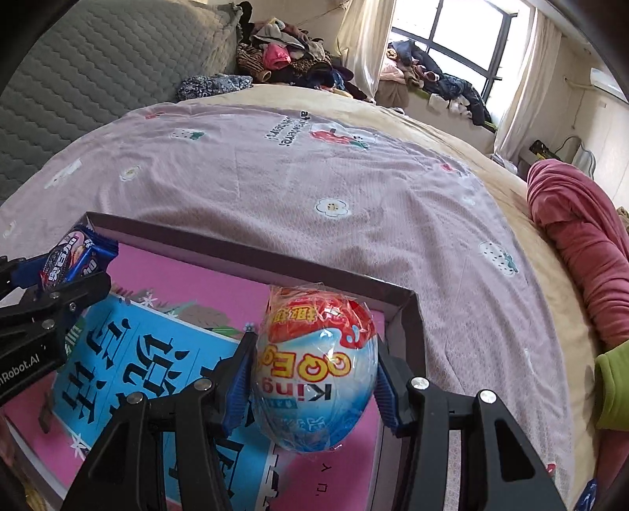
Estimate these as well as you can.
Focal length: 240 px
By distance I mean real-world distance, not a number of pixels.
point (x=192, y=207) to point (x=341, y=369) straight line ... 194 mm
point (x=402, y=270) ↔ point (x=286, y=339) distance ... 149 mm
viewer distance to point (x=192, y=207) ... 196 mm
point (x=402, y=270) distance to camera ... 199 mm
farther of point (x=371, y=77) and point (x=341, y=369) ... point (x=371, y=77)
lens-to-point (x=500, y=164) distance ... 1615 mm
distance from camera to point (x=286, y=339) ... 80 mm
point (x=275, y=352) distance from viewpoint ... 79 mm
